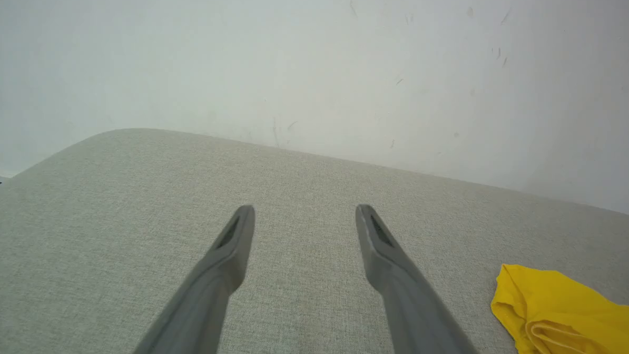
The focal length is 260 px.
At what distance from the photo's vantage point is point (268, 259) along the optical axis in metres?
0.22

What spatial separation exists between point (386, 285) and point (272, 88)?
0.52 m

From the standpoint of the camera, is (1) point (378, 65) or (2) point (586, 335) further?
(1) point (378, 65)

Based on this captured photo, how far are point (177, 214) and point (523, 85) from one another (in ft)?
2.04

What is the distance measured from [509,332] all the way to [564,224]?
246mm

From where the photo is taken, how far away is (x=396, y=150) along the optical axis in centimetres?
58.2

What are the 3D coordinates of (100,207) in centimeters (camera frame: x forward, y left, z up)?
(26.0, 21.8, -3.1)

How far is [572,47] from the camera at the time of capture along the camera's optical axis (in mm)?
443

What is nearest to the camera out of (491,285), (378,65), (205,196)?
(491,285)

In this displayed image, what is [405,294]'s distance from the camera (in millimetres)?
66

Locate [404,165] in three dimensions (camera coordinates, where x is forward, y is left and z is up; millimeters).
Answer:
(600, -207, 27)

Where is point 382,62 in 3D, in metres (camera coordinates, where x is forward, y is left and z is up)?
(0.490, -0.129, 0.219)

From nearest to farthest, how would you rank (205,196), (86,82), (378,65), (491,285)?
1. (491,285)
2. (205,196)
3. (378,65)
4. (86,82)

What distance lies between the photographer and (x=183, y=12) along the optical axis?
1.562ft

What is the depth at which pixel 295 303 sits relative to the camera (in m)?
0.20

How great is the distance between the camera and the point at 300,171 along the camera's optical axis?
0.37 meters

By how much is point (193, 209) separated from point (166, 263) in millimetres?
69

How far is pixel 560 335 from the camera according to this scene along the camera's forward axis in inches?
6.97

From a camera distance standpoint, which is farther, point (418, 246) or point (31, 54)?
point (31, 54)

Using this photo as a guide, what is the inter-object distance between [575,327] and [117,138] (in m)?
0.59

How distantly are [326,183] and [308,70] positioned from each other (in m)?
0.27

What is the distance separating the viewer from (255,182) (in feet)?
1.08
